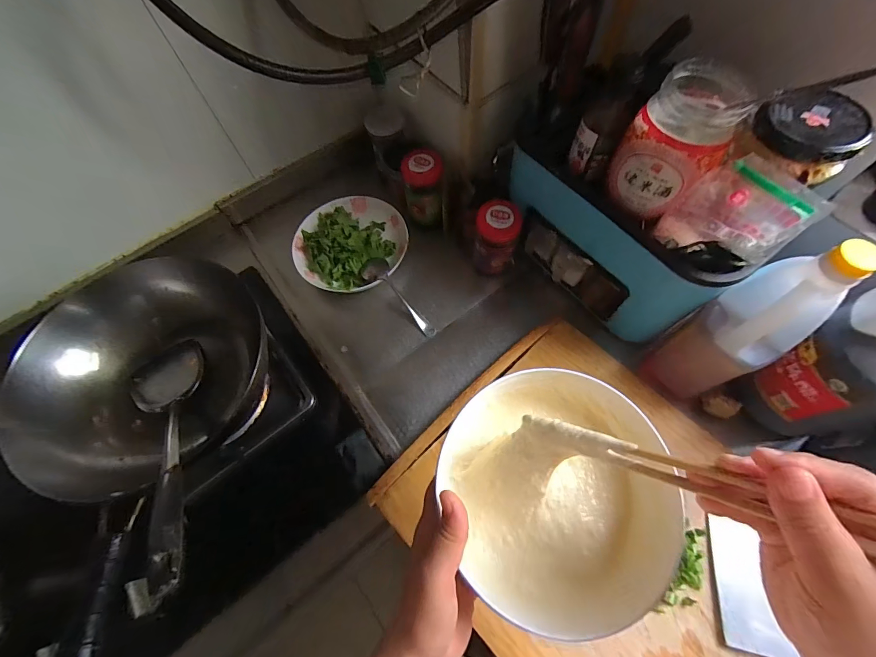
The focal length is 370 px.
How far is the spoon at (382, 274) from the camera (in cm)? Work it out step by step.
Edge pixels: (364, 266), (435, 332)
True span parallel to the image plane ≈ 15.0 cm
Span in pixels = √((435 − 364)² + (332 − 266)²) = 97 px
Depth = focal length × true span ÷ span in pixels = 370 × 15.0 ÷ 97 = 57.2 cm
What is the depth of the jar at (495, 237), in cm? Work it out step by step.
Edge pixels: (499, 199), (493, 275)
True span parallel to the image plane ≈ 12.0 cm
Span in pixels = √((499 − 493)² + (275 − 199)²) = 76 px
Depth = focal length × true span ÷ span in pixels = 370 × 12.0 ÷ 76 = 58.4 cm
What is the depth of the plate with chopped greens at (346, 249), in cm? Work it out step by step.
Edge pixels: (291, 245), (407, 245)
True span parallel to the image plane ≈ 20.0 cm
Span in pixels = 407 − 291 = 116 px
Depth = focal length × true span ÷ span in pixels = 370 × 20.0 ÷ 116 = 63.8 cm
